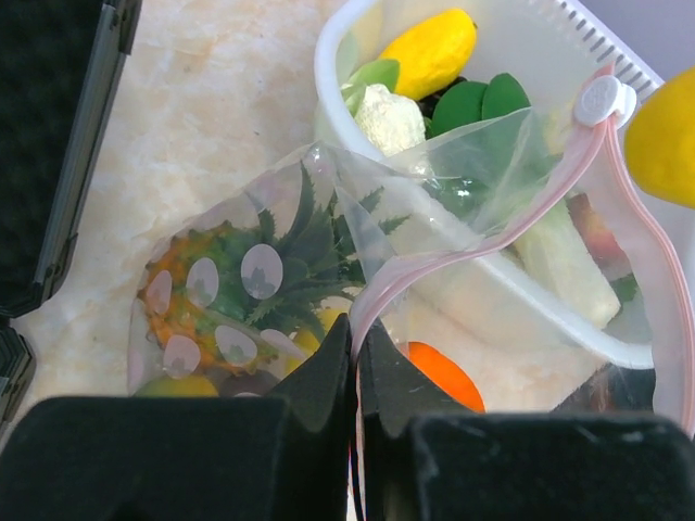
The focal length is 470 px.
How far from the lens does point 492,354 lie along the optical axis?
446 mm

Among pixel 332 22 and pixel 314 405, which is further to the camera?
pixel 332 22

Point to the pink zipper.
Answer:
[515, 229]

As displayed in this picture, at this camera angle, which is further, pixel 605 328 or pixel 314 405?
pixel 605 328

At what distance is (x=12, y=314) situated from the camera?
0.895 ft

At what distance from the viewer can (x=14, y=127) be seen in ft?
0.849

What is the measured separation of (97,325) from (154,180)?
12.2 centimetres

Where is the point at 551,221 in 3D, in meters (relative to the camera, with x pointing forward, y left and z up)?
(0.375, -0.165, 0.031)

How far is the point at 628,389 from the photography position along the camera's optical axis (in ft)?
1.562

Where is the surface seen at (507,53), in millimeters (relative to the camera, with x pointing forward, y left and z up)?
(460, -159, 205)

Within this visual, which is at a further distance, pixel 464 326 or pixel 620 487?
pixel 464 326

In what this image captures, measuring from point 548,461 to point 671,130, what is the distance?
8.54 inches

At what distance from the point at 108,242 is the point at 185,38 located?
0.208 metres

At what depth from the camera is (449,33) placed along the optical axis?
427 mm

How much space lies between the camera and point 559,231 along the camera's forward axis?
37.3cm

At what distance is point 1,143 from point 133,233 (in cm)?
11.5

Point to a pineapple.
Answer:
[215, 286]

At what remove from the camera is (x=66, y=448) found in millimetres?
32

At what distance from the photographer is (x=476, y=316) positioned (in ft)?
1.312
